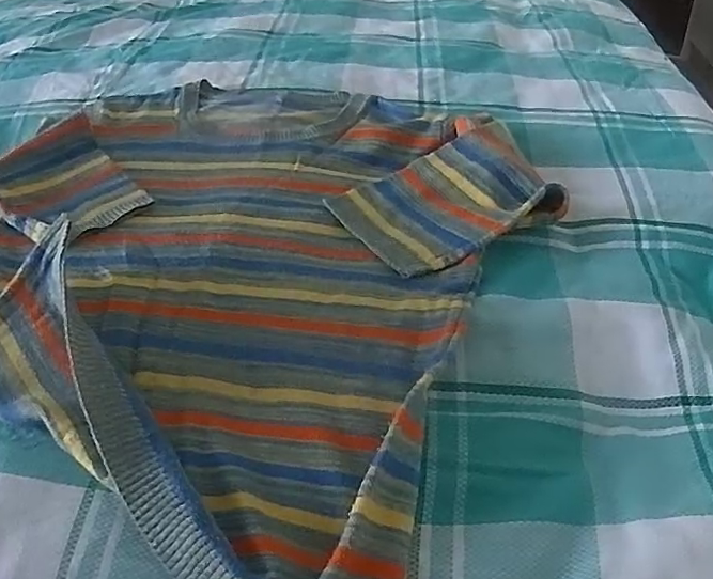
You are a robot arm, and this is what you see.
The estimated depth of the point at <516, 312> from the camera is 425 mm.
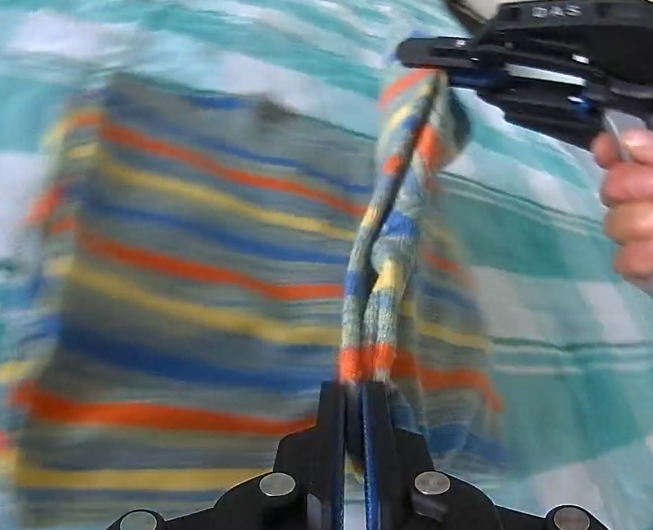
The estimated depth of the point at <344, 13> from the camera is 624 mm.
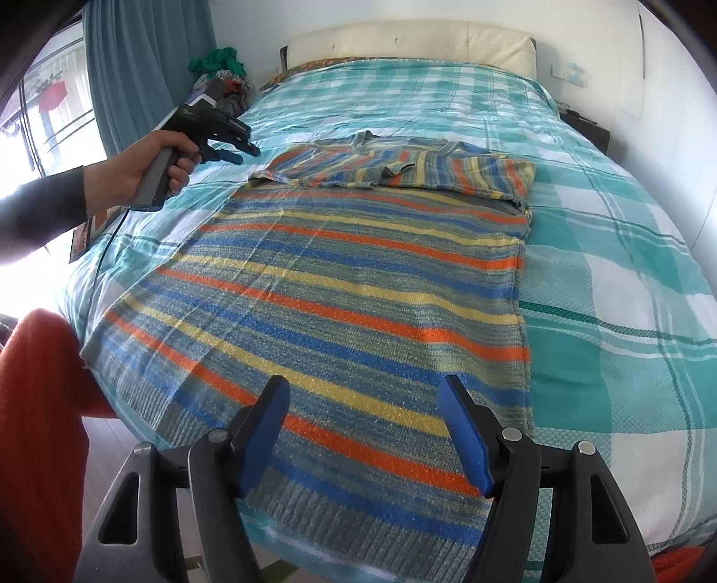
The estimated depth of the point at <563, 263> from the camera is 193 mm.
